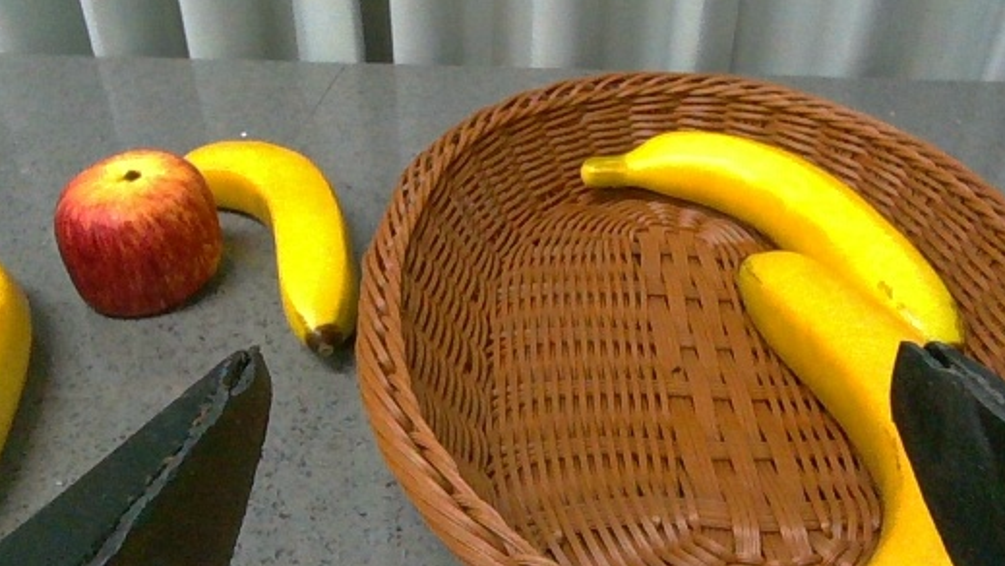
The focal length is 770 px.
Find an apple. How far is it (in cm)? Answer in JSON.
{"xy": [138, 235], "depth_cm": 32.9}
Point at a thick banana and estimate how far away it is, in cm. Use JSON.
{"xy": [767, 187], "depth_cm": 36.6}
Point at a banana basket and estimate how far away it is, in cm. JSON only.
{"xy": [585, 415], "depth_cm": 28.4}
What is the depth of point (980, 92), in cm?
58.9
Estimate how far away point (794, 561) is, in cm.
23.5
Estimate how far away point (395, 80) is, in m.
0.601
